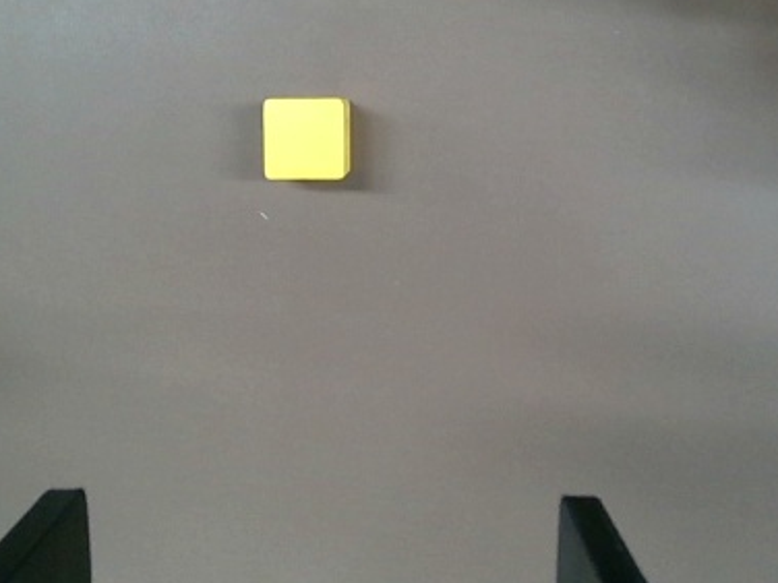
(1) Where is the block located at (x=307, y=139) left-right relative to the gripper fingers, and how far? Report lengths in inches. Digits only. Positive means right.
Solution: -1.3
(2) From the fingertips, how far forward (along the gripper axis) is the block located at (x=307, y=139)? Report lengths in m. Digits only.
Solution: 0.336
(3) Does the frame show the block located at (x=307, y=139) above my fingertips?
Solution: yes
